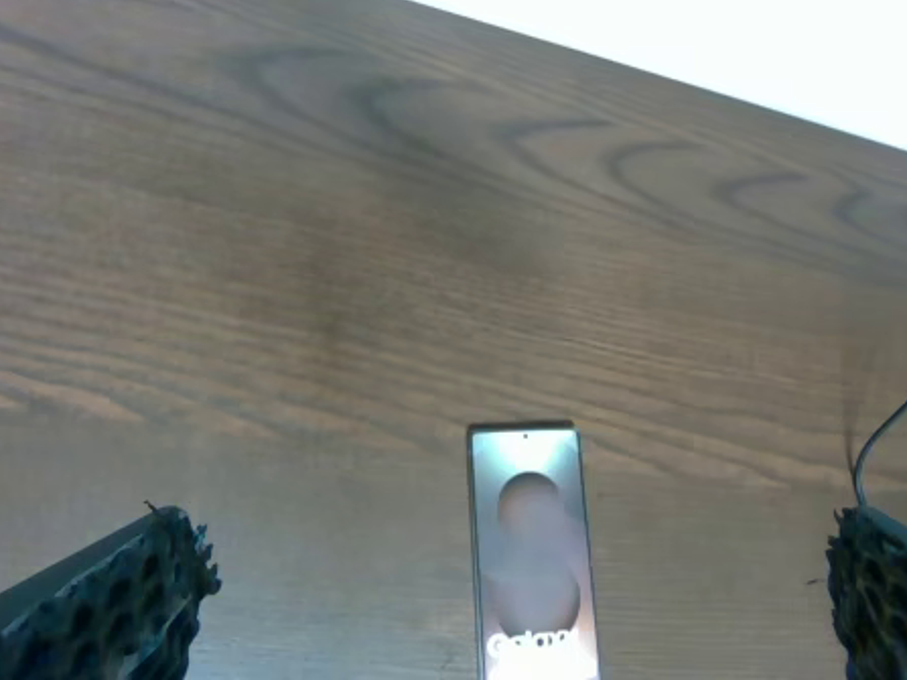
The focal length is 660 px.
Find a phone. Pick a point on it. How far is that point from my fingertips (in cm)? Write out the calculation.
Where the fingertips would meet: at (497, 549), depth ~ 9.5 cm
Phone: at (536, 630), depth ~ 40.9 cm
Forward = object depth - fingertip depth = 40.9 - 9.5 = 31.4 cm
Right of the fingertips ~ 2.1 cm
Down from the fingertips ~ 16.2 cm
Straight-line distance = sqrt(forward**2 + right**2 + down**2) = sqrt(31.4**2 + 2.1**2 + 16.2**2) = 35.4 cm
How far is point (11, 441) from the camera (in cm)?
35.0
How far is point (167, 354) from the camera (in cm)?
38.7
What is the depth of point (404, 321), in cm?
44.0
